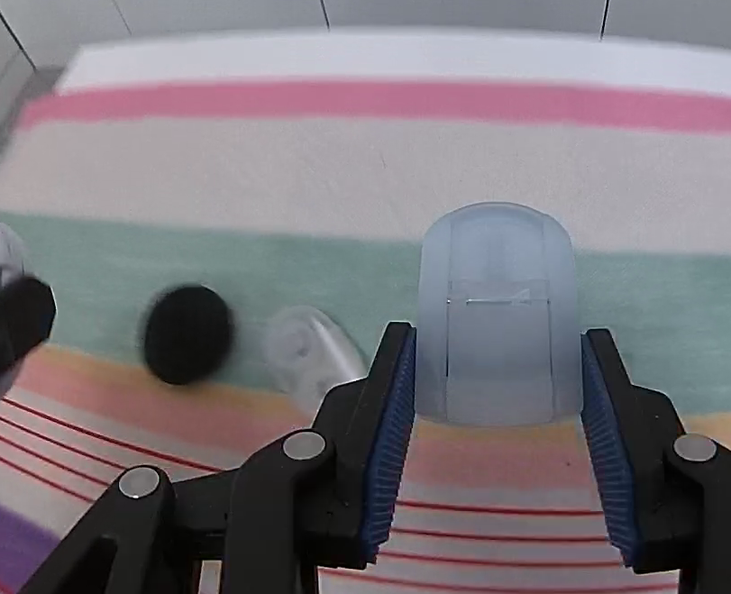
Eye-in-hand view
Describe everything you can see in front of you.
I see a cloth with pink, white, green, orange and red stripes spread over a surface. A pale translucent plastic item is between my blue-padded jaws, and a round black object and a clear plastic piece lie to the left. Pale panels with dark seams are visible in the background.
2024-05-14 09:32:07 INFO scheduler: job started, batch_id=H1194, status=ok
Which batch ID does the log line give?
The batch ID is H1194.
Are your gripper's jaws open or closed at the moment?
My gripper is partly open, with its two jaws apart on either side of an object.
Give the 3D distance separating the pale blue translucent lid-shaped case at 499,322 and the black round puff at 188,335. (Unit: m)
0.192 m
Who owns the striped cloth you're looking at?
I can't tell who owns the cloth from the photo.
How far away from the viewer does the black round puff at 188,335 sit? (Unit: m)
0.279 m
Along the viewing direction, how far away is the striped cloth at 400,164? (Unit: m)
0.305 m
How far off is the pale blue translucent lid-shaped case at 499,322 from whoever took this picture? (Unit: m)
0.133 m
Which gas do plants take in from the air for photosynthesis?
Carbon dioxide
